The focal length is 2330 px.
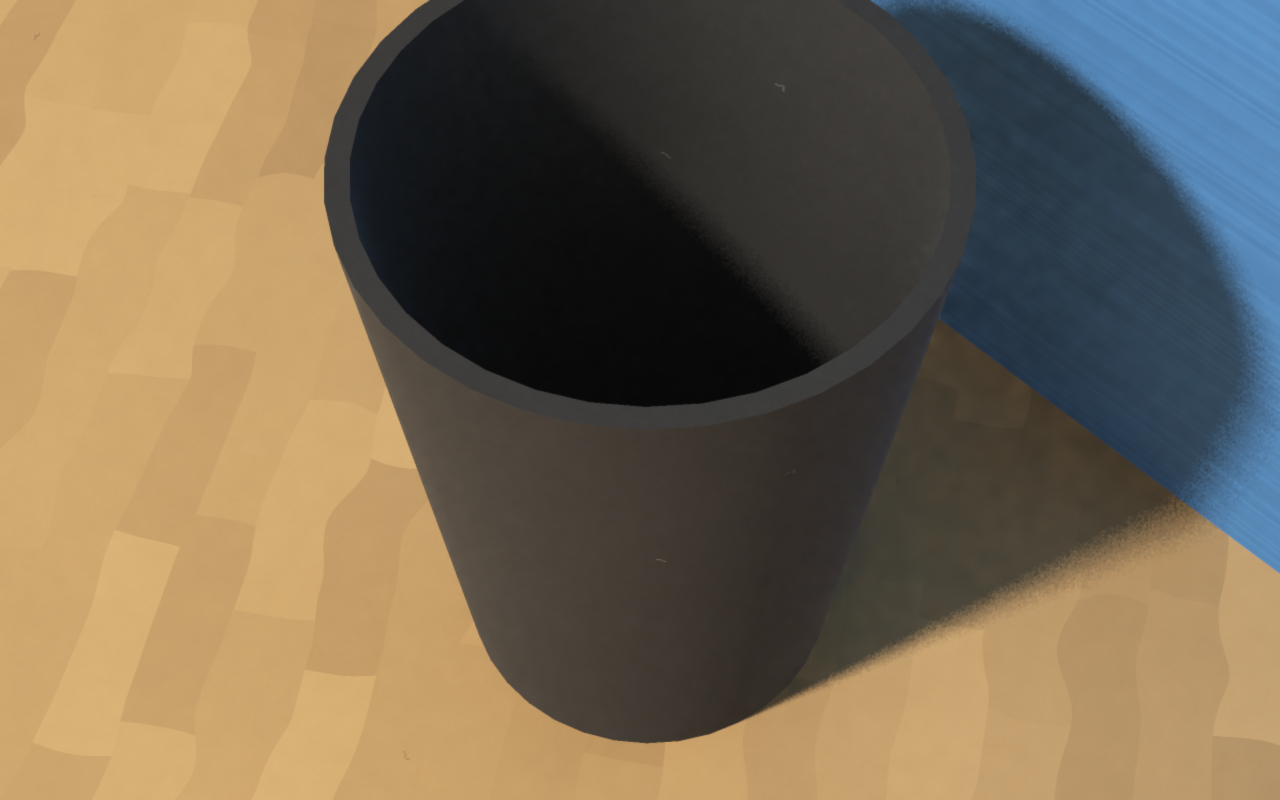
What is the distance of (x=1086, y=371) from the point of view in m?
0.36

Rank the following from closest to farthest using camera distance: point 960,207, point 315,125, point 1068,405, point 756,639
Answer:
point 960,207, point 756,639, point 1068,405, point 315,125

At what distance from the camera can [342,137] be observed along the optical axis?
276 mm

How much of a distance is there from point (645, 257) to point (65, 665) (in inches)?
4.12

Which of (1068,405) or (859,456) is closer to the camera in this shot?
(859,456)

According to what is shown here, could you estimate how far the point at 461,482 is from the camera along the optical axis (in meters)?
0.28

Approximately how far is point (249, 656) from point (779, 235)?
0.330ft

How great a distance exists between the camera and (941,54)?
0.34m

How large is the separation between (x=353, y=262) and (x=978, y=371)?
14.0 centimetres

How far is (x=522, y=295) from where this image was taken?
13.02 inches

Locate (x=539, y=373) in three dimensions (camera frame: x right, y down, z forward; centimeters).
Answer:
(-1.5, -0.4, 34.4)

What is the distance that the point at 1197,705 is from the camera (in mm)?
340

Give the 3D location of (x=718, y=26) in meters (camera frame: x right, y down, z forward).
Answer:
(0.010, -0.048, 0.302)

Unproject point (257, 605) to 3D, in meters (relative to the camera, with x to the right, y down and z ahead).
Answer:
(-0.057, 0.031, 0.350)

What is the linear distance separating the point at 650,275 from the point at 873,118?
0.05m

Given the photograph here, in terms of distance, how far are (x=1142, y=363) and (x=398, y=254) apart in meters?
0.12

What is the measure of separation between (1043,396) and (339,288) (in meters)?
0.12

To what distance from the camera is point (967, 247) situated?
0.36 m

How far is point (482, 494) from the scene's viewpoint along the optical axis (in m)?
0.28

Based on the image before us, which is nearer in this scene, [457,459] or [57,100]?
[457,459]

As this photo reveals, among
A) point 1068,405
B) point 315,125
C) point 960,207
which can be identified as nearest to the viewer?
point 960,207

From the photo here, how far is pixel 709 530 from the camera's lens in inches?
10.86

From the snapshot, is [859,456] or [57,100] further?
[57,100]
